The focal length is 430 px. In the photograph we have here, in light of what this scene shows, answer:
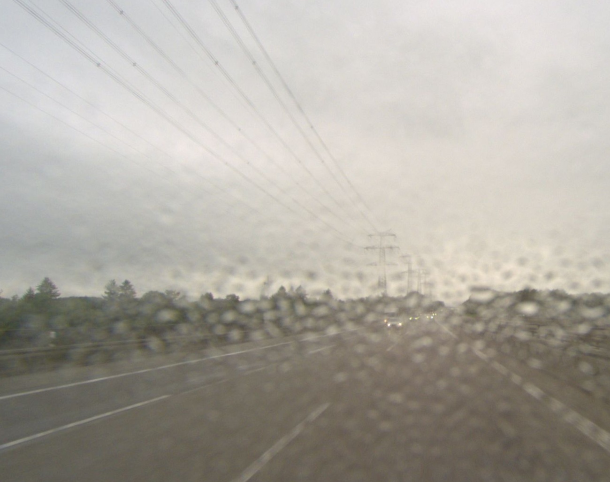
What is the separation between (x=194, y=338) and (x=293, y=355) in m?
10.3

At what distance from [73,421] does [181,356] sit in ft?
46.3

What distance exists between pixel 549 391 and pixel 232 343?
25.7 m

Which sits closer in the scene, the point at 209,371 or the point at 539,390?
the point at 539,390

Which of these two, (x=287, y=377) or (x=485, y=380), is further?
(x=287, y=377)

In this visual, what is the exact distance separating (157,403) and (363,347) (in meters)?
14.8

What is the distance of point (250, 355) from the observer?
21.5m

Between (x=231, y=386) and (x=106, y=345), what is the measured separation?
11792mm

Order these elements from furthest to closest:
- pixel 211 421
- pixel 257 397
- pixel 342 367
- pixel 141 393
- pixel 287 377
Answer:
pixel 342 367 → pixel 287 377 → pixel 141 393 → pixel 257 397 → pixel 211 421

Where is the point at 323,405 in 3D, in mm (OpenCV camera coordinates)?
(349, 3140, 8048)

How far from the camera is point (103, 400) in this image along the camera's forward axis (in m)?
10.5

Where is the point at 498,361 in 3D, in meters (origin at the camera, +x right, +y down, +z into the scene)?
(6.62, 4.05, 13.29)

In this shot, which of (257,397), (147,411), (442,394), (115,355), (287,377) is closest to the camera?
(442,394)

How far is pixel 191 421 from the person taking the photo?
7618 millimetres

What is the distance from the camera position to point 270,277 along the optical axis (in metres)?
42.9

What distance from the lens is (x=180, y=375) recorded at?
14404mm

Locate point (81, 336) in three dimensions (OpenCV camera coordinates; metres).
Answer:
(-9.38, 4.40, 21.74)

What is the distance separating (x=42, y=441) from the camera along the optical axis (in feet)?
23.1

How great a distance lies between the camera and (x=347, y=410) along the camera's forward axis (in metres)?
7.41

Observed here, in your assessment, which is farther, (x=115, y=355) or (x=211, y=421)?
(x=115, y=355)

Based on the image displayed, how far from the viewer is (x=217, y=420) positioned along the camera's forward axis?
24.6 feet

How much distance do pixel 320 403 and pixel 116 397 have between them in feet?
16.6

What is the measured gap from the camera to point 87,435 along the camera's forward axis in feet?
23.6
